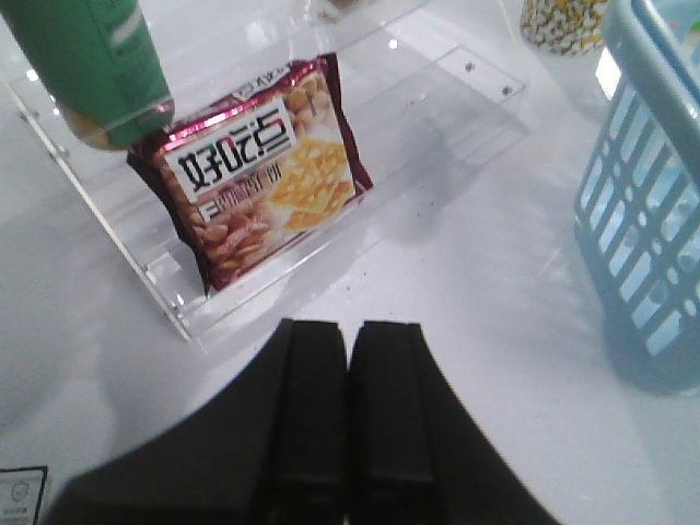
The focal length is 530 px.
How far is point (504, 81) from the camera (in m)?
0.52
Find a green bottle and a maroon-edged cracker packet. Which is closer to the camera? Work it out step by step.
Green bottle: at (89, 48), depth ≈ 27.8 cm
Maroon-edged cracker packet: at (252, 172), depth ≈ 33.6 cm
Comparison: 27.8 < 33.6
Closer: green bottle
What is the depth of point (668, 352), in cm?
31.3
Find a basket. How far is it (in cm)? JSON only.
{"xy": [638, 199], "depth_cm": 31.3}
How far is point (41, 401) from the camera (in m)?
0.35
